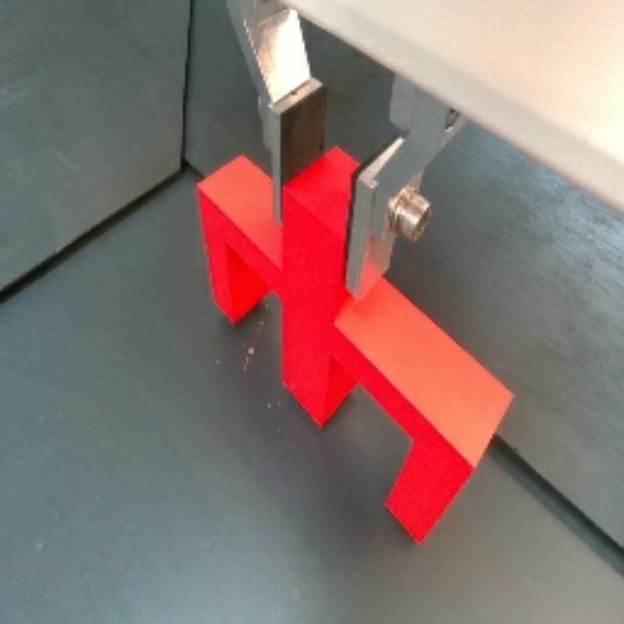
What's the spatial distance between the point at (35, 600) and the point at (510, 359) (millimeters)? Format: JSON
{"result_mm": 242}

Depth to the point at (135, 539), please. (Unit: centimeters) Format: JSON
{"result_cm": 18.0}

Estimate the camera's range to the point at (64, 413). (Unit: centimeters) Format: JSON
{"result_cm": 21.1}

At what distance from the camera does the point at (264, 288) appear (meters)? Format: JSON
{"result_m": 0.246}

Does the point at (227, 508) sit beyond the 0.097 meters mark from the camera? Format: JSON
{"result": true}

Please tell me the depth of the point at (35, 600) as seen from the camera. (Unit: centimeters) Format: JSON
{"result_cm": 16.7}

